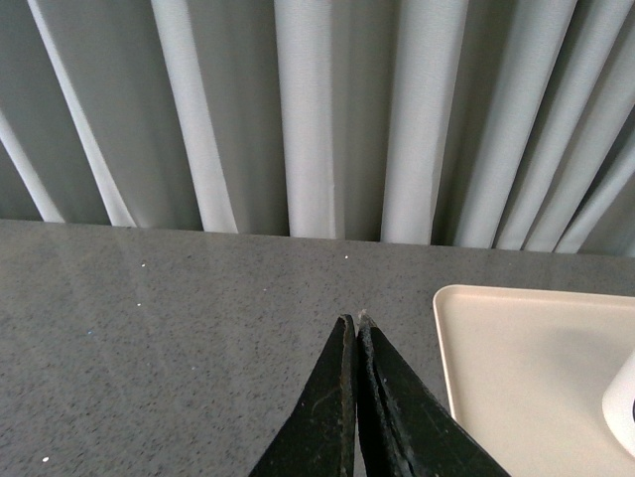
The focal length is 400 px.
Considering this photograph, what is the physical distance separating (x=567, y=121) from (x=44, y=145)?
63.4 cm

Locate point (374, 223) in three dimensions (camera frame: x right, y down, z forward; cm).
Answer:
(8.4, -3.1, 56.9)

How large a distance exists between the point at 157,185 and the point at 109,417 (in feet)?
1.071

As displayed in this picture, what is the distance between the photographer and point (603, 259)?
520mm

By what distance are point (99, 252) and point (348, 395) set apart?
547mm

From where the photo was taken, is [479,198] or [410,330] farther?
[479,198]

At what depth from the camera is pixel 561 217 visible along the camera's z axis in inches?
19.32

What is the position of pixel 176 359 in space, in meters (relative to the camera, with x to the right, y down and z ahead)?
(-0.134, 0.110, 0.378)

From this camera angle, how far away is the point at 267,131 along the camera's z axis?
0.504 meters

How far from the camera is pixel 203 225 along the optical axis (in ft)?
1.907

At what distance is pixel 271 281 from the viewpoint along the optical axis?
0.479m

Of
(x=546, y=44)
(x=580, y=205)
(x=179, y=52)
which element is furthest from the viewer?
(x=580, y=205)

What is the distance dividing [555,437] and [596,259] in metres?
0.305

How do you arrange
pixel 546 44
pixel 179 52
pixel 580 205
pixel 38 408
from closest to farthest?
pixel 38 408 → pixel 546 44 → pixel 179 52 → pixel 580 205

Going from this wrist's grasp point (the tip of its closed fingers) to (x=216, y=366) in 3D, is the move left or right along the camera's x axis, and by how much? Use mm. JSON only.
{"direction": "left", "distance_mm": 102}

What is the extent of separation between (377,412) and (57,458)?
0.332 m

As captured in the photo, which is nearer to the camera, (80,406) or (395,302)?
(80,406)

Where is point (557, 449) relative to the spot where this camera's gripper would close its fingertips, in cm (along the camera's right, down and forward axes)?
(17.9, 13.8, 20.4)

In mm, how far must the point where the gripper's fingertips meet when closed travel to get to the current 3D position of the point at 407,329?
331

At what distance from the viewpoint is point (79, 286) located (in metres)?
0.472

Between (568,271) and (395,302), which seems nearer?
(395,302)

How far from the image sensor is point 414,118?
0.442 meters

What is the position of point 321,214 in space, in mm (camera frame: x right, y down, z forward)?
(8, -41, 528)

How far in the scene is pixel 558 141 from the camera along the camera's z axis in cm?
42.6

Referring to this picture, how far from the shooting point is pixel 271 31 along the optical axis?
433 millimetres

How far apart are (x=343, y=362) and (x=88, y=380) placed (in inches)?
14.36

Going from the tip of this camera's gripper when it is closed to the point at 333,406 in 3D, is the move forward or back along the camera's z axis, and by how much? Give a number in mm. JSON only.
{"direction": "back", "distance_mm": 34}
